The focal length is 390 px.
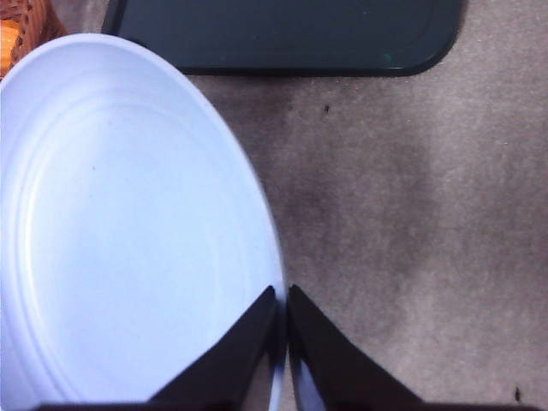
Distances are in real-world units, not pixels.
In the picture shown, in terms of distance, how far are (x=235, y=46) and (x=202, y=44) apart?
0.028 metres

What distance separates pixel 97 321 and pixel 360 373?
0.147 m

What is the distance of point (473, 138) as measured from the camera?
0.188 meters

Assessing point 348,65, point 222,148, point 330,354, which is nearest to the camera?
point 330,354

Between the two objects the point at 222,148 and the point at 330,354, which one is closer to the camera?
the point at 330,354

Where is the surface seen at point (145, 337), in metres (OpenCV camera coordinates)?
(-0.057, 0.057, 0.165)

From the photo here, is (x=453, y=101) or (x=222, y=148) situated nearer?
(x=222, y=148)

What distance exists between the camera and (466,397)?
171mm

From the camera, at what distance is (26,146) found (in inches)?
7.12

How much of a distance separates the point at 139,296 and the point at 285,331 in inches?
3.29

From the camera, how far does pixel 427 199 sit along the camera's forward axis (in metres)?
0.192

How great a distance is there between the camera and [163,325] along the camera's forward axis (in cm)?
16.0

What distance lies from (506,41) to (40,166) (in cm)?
23.3

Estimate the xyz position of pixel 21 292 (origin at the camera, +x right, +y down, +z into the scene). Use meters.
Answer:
(-0.132, 0.045, 0.198)

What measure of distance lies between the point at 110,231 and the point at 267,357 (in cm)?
11.4

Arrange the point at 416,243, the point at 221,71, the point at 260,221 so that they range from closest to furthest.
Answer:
the point at 260,221
the point at 416,243
the point at 221,71

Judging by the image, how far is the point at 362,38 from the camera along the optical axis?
218 mm

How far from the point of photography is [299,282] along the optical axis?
0.214 m

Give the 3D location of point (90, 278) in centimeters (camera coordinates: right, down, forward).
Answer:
(-8.9, 3.4, 18.0)

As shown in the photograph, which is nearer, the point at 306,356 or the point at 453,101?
the point at 306,356

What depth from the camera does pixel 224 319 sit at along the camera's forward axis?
0.472 feet

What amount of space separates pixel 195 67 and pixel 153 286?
0.546 feet

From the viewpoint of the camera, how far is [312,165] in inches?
8.77
